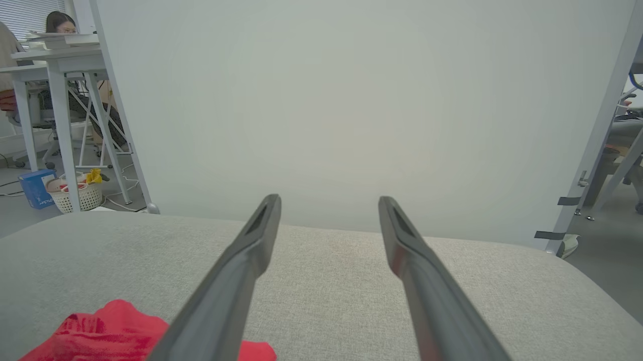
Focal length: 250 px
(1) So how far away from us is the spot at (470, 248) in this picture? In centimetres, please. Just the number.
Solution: 42.5
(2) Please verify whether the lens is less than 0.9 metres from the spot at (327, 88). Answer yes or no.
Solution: yes
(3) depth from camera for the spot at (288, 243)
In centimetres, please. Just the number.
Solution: 43.0
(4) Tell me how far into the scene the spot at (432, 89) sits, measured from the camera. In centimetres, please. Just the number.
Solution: 51.9
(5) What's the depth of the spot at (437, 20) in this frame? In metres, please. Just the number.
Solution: 0.473
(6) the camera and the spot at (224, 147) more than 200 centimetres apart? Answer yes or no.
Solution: no
